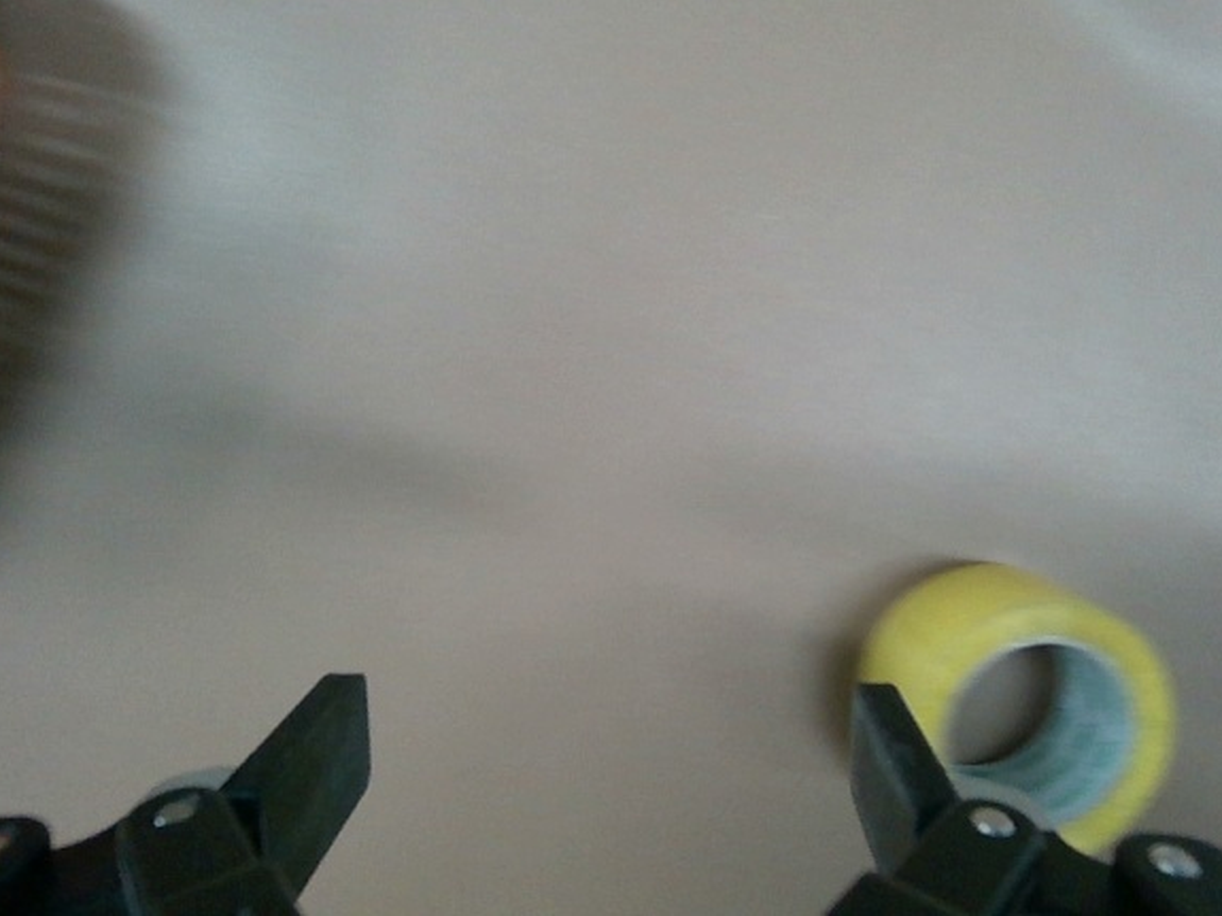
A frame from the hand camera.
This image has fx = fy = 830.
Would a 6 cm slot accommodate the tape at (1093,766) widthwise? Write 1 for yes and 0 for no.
0
